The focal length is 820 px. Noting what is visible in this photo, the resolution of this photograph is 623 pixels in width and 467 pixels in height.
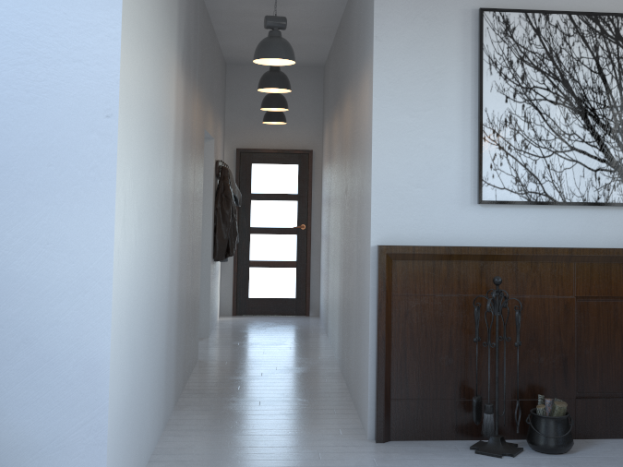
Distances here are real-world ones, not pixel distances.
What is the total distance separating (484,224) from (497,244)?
0.15 meters

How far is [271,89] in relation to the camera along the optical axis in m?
7.15

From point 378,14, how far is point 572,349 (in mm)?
2497

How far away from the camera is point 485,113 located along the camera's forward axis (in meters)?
5.21

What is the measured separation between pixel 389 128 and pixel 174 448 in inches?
92.8

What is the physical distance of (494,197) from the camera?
5231 mm

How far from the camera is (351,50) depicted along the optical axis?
679 centimetres

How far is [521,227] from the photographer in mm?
5279

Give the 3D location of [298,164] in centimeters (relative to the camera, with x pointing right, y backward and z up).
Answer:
(-17, -1087, 92)

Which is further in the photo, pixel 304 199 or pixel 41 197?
pixel 304 199

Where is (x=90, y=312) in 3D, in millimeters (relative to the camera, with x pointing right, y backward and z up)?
(-937, -3578, -331)

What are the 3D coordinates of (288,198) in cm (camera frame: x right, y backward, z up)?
(-30, -1088, 46)

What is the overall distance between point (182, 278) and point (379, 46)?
2.35 m

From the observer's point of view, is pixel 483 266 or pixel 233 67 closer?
pixel 483 266

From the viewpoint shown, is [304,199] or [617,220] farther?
[304,199]

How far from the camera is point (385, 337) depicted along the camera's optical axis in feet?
17.0

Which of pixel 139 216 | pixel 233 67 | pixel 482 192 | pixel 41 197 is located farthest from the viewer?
pixel 233 67

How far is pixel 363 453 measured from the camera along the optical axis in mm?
4997

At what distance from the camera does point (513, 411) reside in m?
5.29

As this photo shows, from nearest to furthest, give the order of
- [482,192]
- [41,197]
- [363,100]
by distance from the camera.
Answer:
[41,197] < [482,192] < [363,100]

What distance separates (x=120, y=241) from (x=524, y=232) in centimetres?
273

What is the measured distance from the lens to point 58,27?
352 centimetres

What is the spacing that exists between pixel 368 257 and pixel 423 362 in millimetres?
739
